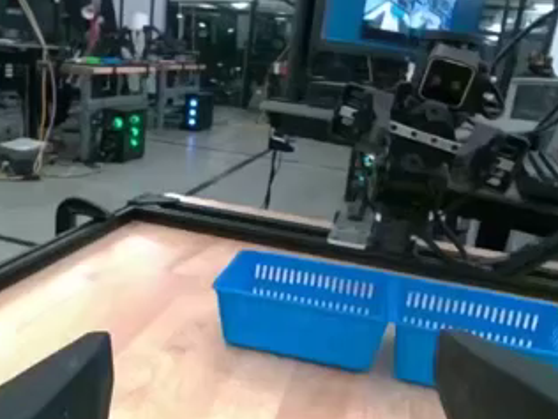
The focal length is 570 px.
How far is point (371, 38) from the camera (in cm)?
118.4
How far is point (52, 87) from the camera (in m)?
4.582
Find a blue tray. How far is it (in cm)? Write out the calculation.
Pixel: (302, 306)
Edge pixels: (217, 288), (386, 325)
Span in the image = sqrt((386 - 217)**2 + (325 - 288)**2) = 173 px
Actual span ~ 13.9 cm
Depth = focal length * actual span / span in the image = 570 * 13.9 / 173 = 45.8 cm
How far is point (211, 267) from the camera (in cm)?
67.8
